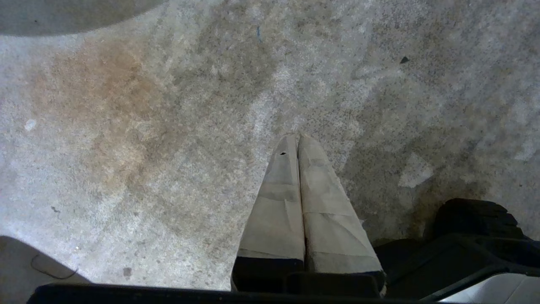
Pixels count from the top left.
Prompt: What's the distance from my viewpoint to the surface at 63,24?
Response: 0.465 m

Prompt: What depth does the camera see the surface at 195,95 at?
Response: 0.482 m

Prompt: At what distance from the camera does the surface at 514,134 appear?
Response: 0.476 m

Prompt: Tell me how far it is between the surface at 174,271 and the surface at 143,211.
Response: 0.142 m

Prompt: In this picture, how far from the camera is the surface at 52,279?
Response: 0.586 m

Prompt: How far is the surface at 174,271 from where the picture was taken?
Response: 0.566 m

Prompt: does the camera sit more than 0.3 m from the surface at 143,211
Return a boolean.
Response: True

Prompt: what is distance of the surface at 87,36 to the camera
Response: 0.468 m

